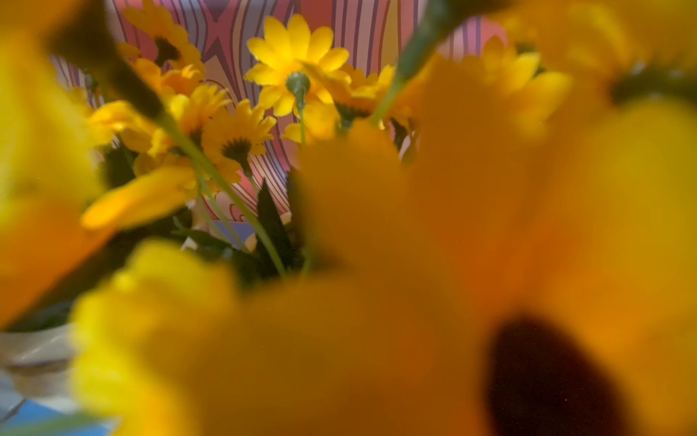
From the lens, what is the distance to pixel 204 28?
313 mm

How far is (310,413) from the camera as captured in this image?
0.148ft

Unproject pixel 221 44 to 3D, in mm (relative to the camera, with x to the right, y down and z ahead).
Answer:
(-152, -212, 321)

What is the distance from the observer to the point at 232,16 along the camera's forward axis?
302mm

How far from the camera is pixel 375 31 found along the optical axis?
0.29 m

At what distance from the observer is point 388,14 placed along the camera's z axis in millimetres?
282

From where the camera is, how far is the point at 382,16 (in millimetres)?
283

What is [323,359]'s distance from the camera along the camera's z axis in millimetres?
61

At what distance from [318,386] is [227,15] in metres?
0.39

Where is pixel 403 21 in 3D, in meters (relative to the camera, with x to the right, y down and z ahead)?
(0.077, -0.213, 0.283)

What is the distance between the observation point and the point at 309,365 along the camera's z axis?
5.7 cm

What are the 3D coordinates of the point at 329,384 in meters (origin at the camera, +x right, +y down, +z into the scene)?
(-0.002, 0.034, 0.054)

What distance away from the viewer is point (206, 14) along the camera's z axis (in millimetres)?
304
